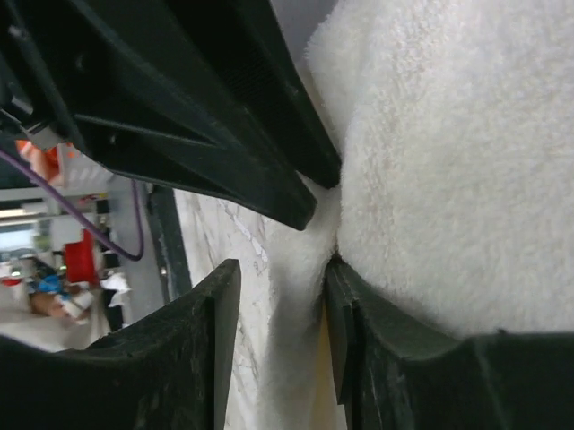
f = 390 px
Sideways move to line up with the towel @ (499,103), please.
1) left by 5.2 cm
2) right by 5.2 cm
2) right by 5.2 cm

